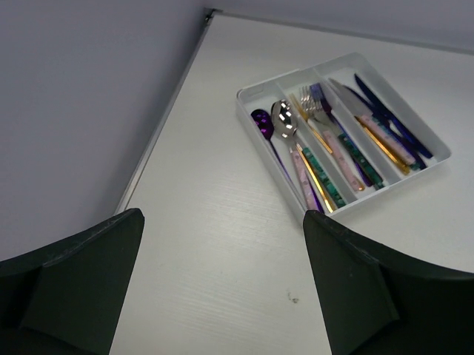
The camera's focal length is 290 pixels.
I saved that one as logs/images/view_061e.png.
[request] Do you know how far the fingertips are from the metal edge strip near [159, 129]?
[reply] 41.7 cm.
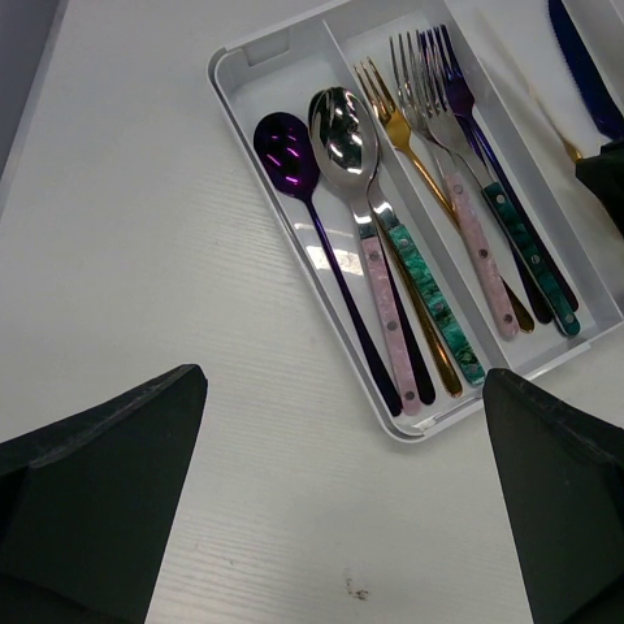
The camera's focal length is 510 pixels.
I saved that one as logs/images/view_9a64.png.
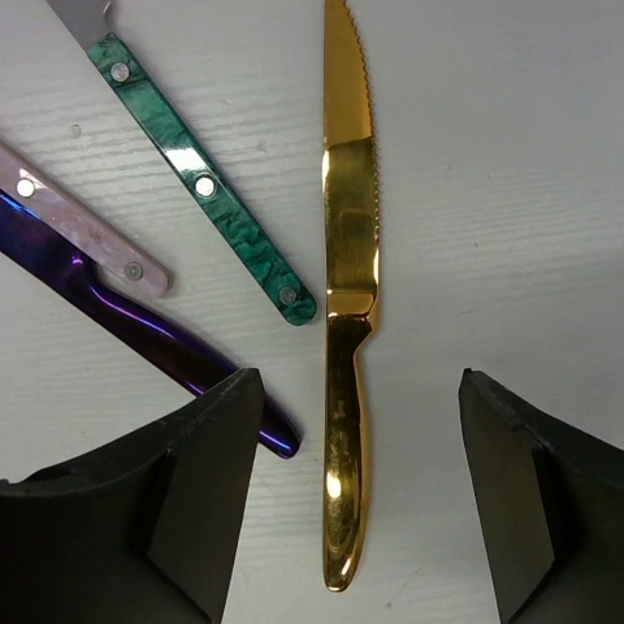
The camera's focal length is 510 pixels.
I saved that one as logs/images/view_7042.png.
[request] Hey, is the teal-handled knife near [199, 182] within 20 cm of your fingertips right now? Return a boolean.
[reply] True
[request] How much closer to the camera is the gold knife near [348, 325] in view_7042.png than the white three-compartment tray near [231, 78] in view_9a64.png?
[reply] 14.9 cm.
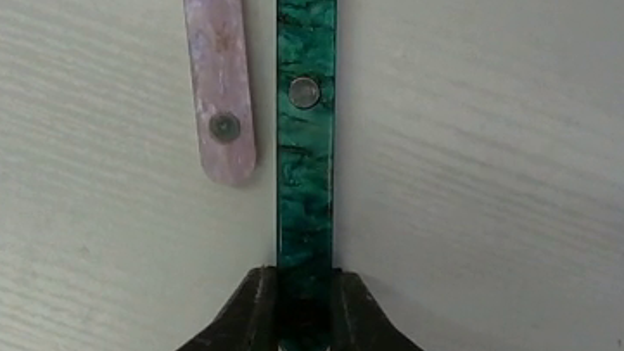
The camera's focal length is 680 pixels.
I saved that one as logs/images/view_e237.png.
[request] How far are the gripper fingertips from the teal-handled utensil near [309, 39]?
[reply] 5.3 cm.
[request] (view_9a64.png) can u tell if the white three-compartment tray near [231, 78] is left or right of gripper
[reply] Left.
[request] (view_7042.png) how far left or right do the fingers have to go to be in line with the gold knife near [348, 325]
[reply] Left: 0.4 cm.
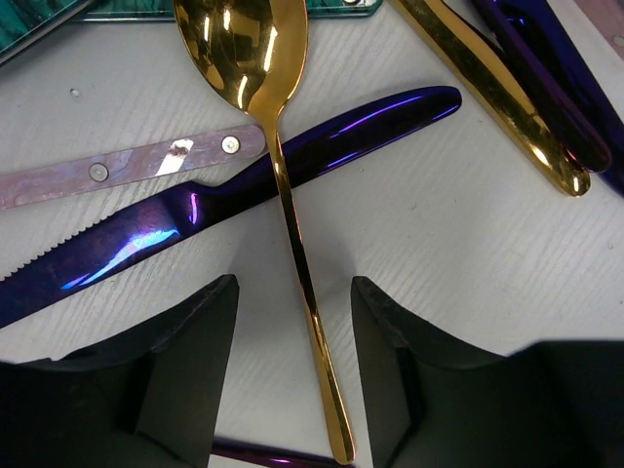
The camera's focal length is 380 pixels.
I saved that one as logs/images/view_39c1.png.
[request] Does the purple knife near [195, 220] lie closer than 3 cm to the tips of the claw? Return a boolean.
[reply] False
